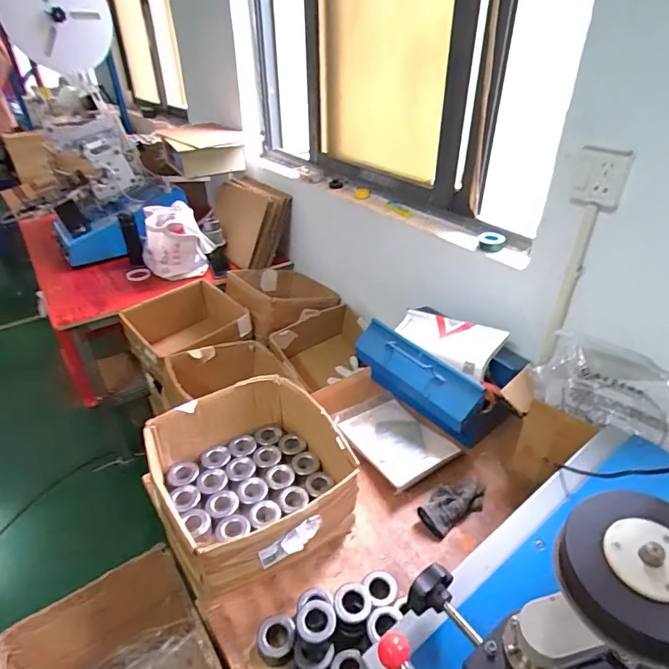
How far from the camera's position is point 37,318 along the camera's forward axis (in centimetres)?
238.9

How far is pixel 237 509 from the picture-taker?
88.3cm

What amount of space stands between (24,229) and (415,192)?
1.582 metres

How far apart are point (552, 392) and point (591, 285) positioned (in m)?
0.225

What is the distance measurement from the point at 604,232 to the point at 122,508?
5.741ft

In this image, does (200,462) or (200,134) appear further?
(200,134)

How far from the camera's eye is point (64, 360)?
2190mm

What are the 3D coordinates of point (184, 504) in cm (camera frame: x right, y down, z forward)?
(-29.8, 33.8, 90.0)

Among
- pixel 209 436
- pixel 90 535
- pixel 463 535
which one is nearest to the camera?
pixel 463 535

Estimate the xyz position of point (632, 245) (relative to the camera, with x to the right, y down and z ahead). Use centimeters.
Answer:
(54.1, -16.2, 82.1)

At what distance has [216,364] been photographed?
139.0 centimetres

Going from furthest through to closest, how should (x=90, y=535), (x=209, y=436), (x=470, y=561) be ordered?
(x=90, y=535), (x=209, y=436), (x=470, y=561)

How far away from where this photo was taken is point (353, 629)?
69.6cm

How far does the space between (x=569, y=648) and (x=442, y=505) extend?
1.535ft

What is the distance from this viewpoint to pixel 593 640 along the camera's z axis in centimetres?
43.5

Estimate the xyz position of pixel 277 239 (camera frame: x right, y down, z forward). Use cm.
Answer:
(-22.7, -38.1, 180.6)

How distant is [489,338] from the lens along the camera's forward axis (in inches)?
41.17

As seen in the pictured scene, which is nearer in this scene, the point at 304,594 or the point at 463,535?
the point at 304,594

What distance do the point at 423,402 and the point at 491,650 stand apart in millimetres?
560

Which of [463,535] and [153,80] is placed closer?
[463,535]

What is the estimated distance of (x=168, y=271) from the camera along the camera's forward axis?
1.761 meters

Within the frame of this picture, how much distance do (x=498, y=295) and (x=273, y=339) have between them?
75.9 cm

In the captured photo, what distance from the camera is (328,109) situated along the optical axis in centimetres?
148.2
